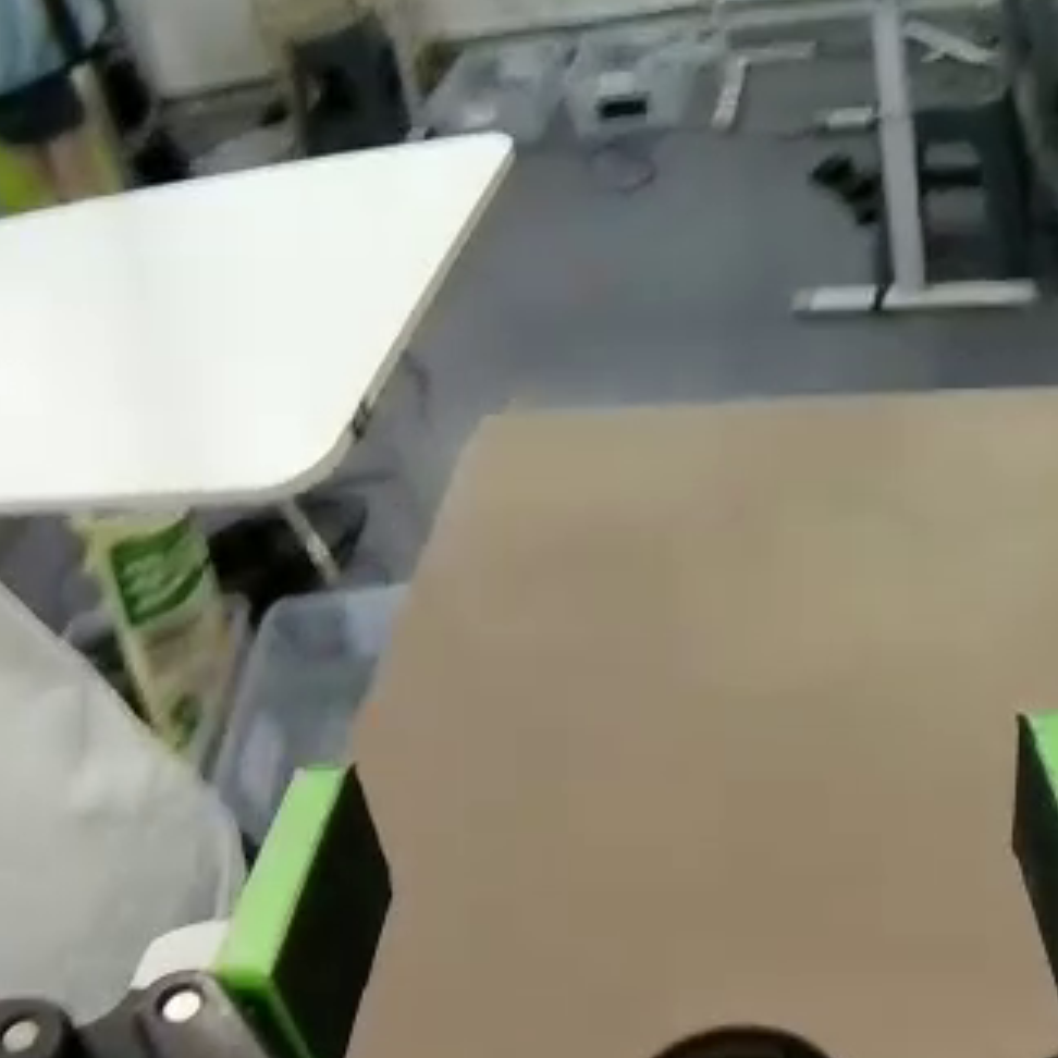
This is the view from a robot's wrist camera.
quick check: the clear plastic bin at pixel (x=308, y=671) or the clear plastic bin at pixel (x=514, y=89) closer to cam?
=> Between the clear plastic bin at pixel (x=308, y=671) and the clear plastic bin at pixel (x=514, y=89), the one closer to the camera is the clear plastic bin at pixel (x=308, y=671).
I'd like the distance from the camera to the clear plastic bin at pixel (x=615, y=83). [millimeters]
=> The estimated depth of the clear plastic bin at pixel (x=615, y=83) from the camera is 3575 millimeters.
